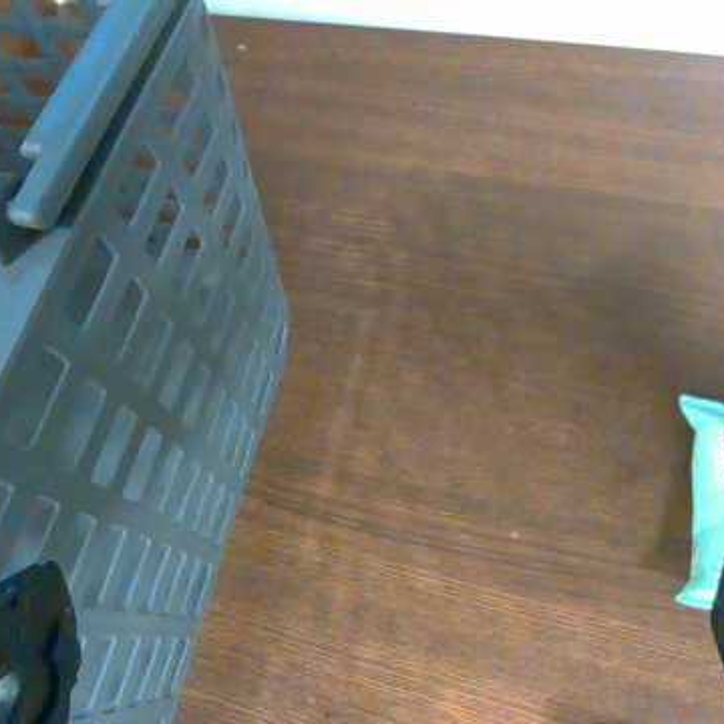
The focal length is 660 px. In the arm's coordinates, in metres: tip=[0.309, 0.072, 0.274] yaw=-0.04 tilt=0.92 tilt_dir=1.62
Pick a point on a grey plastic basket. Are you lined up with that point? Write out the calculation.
Grey plastic basket: pixel (67, 453)
Where the gripper would land if it went straight down: (459, 660)
Error right in the picture ≈ -0.107 m
Error up in the picture ≈ 0.048 m
Picture right, in the arm's axes = (cos(yaw), sin(yaw)) = (cos(-0.04), sin(-0.04)) = (0.999, -0.040)
Picture up, in the arm's axes = (-sin(yaw), cos(yaw)) = (0.040, 0.999)
Move = error right × picture right + error up × picture up = -0.107 × (0.999, -0.040) + 0.048 × (0.040, 0.999) = (-0.105, 0.052) m
New position = tip + move = (0.309, 0.072) + (-0.105, 0.052) = (0.204, 0.124) m
Distance to move = √((-0.105)² + 0.052²) = 0.117 m
Lined up (within 0.02 m)? 0.117 ≥ 0.02, so no
